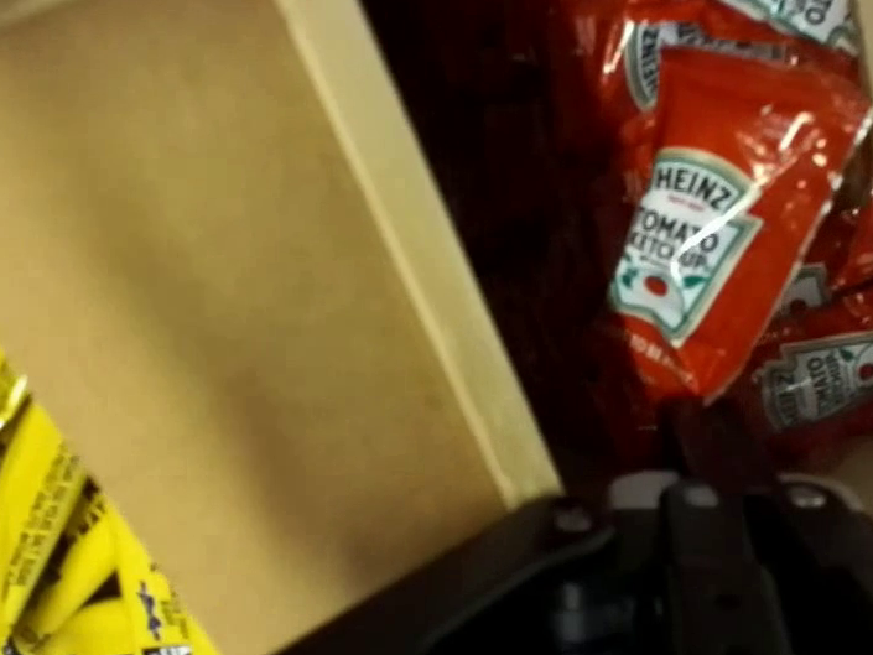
longest extent of the orange-red packet at (763, 123): 0.054 m
lens-to-orange-red packet at (763, 123) distance: 0.137 m
the orange-red packet at (763, 123) breadth: 0.028 m
